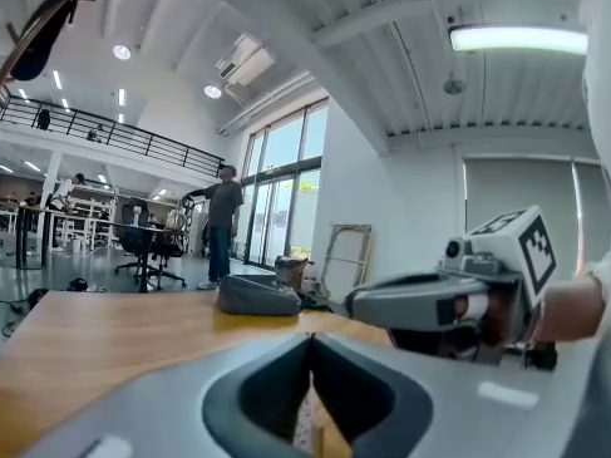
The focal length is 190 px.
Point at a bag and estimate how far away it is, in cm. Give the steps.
Position in the image: (257, 296)
Edge pixels: (217, 295), (296, 295)
Size in the image = 296 - 217 = 79 px
Physical size ≈ 29.7 cm
Depth = focal length * physical size / size in the image = 190 * 29.7 / 79 = 71.4 cm
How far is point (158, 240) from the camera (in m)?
2.01
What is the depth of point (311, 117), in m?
4.31
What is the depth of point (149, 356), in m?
0.29
